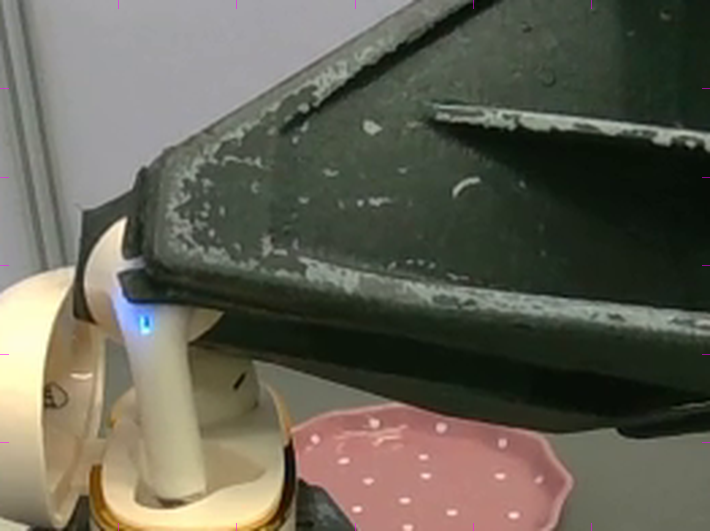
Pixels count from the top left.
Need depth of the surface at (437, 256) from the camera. About 11.4 cm from the camera.
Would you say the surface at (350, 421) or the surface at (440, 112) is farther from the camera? The surface at (350, 421) is farther.
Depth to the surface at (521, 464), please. 66.5 cm.
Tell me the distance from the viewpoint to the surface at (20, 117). Roughly 95.1 cm from the viewpoint.
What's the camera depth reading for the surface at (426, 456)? Looks like 68.6 cm.
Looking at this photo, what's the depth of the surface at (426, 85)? Around 11.9 cm.
